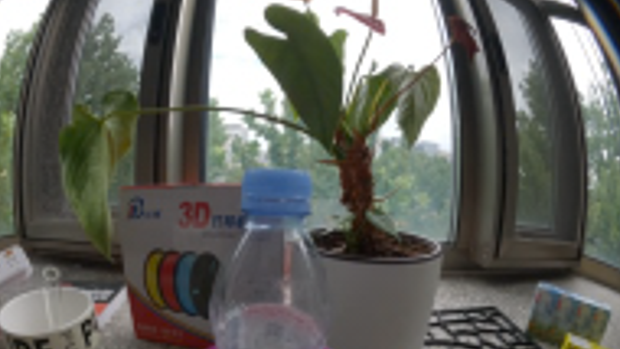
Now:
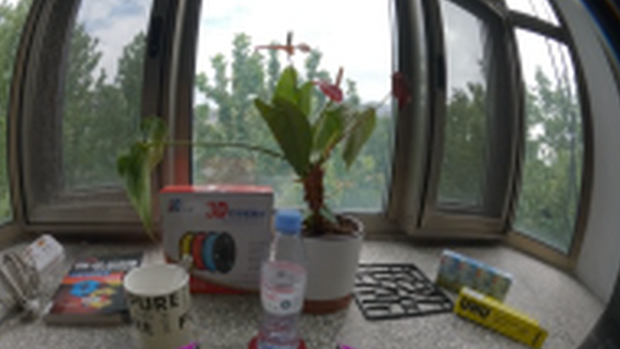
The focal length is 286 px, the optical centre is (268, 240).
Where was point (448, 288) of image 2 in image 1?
[543, 338]
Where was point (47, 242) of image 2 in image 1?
[14, 254]
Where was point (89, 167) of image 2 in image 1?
hidden
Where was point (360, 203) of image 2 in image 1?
[423, 230]
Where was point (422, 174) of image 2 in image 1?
[498, 185]
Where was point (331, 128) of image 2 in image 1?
[378, 100]
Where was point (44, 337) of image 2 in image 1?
out of view
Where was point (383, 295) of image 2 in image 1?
out of view
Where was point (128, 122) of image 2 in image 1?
hidden
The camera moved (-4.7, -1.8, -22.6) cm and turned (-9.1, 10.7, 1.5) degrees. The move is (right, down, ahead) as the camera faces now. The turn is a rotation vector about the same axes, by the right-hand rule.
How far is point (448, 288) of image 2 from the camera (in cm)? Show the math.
In image 1: (543, 338)
Lens distortion: too large to triangulate
Estimated depth ~ 59.3 cm
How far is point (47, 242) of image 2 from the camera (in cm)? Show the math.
In image 1: (14, 254)
Lens distortion: too large to triangulate
Estimated depth ~ 51.1 cm
